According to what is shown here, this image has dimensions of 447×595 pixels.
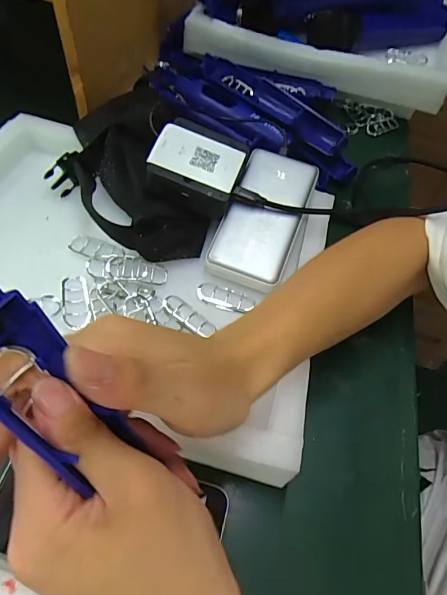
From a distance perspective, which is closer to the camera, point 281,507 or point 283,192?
point 281,507

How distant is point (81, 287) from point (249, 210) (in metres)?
0.168

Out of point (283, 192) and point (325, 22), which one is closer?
point (283, 192)

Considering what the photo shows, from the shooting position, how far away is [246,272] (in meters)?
0.366

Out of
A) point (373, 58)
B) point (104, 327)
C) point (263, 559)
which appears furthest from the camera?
point (373, 58)

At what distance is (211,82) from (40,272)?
343mm

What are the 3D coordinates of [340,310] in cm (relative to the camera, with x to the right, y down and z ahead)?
(8.4, 0.9, 29.4)

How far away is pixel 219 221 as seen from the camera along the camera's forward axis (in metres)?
0.390

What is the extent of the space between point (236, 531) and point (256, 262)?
214mm

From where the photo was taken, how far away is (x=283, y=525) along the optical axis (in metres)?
0.299

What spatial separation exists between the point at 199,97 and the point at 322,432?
423 mm

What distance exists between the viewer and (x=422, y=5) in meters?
0.604

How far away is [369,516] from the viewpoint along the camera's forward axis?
0.304 meters

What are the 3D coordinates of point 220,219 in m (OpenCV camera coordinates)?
(-0.003, -0.074, 0.389)

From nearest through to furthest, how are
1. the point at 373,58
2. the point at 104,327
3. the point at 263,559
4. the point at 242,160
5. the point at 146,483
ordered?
the point at 146,483 → the point at 104,327 → the point at 263,559 → the point at 242,160 → the point at 373,58

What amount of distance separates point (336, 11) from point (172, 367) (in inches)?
21.85

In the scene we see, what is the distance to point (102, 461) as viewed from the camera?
17.2 centimetres

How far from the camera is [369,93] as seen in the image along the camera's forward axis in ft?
1.792

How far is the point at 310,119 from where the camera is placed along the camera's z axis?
1.640 feet

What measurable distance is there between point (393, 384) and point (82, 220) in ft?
1.065

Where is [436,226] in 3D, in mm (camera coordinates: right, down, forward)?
(177, -59, 341)

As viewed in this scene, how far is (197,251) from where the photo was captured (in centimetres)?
38.9

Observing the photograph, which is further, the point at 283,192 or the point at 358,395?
the point at 283,192
